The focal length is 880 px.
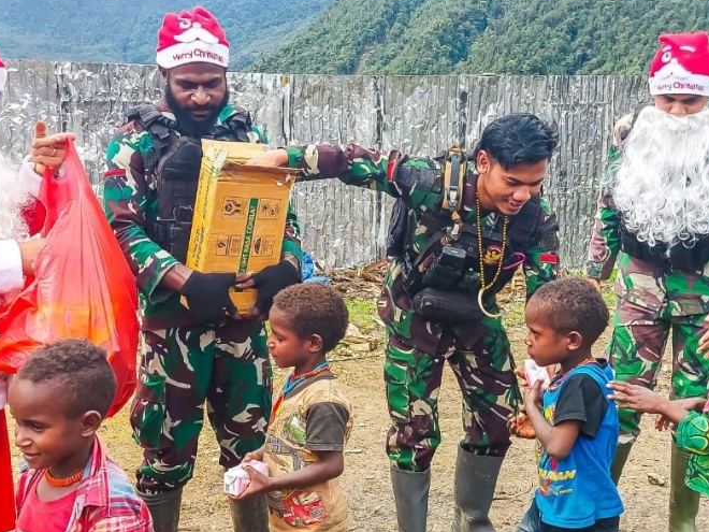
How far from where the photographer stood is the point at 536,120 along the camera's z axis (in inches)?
129

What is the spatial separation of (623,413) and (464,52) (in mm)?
23576

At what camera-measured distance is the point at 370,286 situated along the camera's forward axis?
8.47 m

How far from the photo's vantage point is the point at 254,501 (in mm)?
3602

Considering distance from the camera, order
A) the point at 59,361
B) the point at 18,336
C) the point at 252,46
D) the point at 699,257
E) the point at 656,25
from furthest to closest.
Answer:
the point at 252,46 > the point at 656,25 > the point at 699,257 > the point at 18,336 > the point at 59,361

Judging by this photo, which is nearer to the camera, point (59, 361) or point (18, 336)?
point (59, 361)

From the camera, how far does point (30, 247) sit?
264 cm

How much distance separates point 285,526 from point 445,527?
169 cm

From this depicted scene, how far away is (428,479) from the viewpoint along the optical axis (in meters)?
3.72

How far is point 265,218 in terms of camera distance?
317 centimetres

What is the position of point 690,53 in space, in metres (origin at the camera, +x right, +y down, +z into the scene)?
(1.52, -0.97, 3.98)

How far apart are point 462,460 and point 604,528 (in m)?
1.13

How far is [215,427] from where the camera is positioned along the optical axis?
3.52 meters

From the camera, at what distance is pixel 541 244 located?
11.8ft

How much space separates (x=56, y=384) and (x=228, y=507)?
8.76ft

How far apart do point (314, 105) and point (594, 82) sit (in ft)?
10.9

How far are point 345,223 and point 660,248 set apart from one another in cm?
496

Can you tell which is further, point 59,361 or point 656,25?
point 656,25

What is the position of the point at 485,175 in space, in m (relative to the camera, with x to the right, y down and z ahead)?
(0.51, -0.35, 3.43)

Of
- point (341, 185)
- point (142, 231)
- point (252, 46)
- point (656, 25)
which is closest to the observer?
point (142, 231)

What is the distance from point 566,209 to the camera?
31.7 ft

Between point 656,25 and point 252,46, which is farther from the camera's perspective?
point 252,46

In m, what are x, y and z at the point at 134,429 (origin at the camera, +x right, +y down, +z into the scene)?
(-0.83, 0.62, 3.33)
